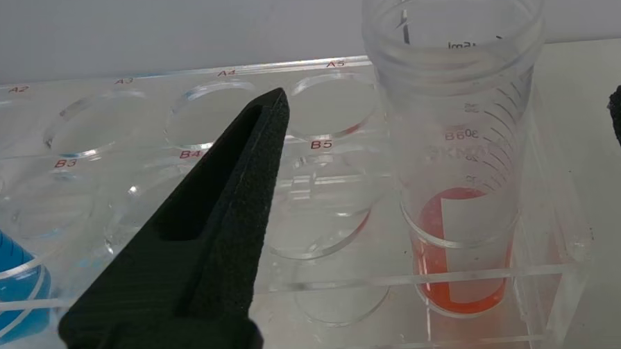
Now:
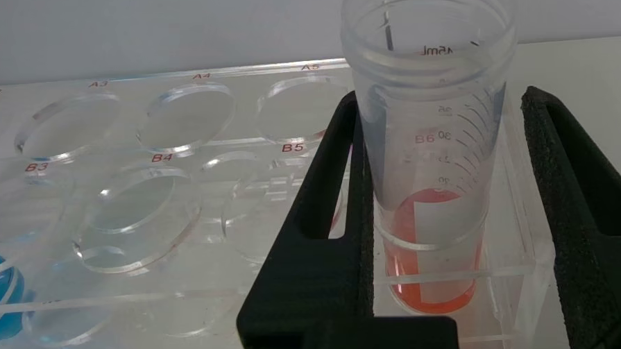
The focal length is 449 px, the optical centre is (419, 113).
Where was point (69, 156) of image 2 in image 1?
[96, 152]
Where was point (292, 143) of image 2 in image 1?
[320, 140]
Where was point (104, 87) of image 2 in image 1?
[129, 84]
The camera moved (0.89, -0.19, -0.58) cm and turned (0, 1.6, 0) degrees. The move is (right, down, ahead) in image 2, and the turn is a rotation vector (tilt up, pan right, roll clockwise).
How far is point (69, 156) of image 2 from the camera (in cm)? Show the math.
In image 1: (96, 152)
Lens distortion: small
With the camera's turn undone = (96, 152) rotated by (0, -1.6, 0) degrees = (77, 153)
Parallax in x = 77 - 69 = 8 px, too small to triangulate
Depth ≈ 26.1 cm
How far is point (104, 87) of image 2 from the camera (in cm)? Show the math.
In image 1: (129, 84)
Lens distortion: small
With the camera's turn undone = (129, 84) rotated by (0, -1.6, 0) degrees = (111, 83)
Parallax in x = 111 - 104 = 7 px, too small to triangulate
Depth ≈ 29.7 cm
